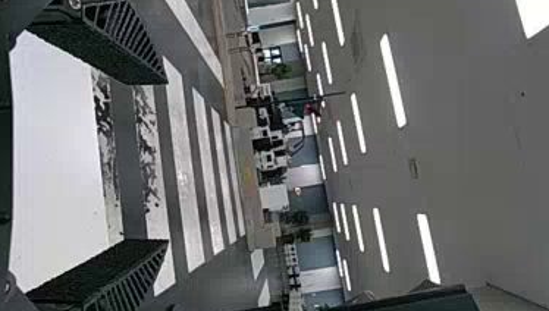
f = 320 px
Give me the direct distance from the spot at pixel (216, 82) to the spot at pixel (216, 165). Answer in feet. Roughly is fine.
6 feet
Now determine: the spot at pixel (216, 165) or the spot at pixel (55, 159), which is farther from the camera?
the spot at pixel (216, 165)
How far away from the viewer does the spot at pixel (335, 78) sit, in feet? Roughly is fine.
27 feet
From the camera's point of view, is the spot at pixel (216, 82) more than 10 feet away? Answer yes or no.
yes
